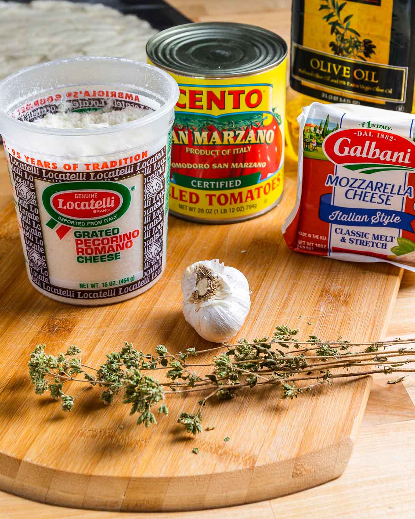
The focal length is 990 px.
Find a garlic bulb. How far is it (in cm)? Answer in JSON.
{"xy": [214, 300], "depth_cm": 61.5}
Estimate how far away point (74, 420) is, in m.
0.574
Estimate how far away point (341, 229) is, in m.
0.690
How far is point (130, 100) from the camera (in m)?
0.671
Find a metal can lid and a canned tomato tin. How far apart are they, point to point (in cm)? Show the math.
Metal can lid: pixel (215, 49), depth ≈ 71.8 cm
Canned tomato tin: pixel (224, 119), depth ≈ 69.0 cm
Difference across the image ≈ 5.4 cm
Depth difference = 71.8 − 69.0 = 2.8 cm
Distance = √(difference across the image² + depth difference²) = √(5.4² + 2.8²) = 6.1 cm
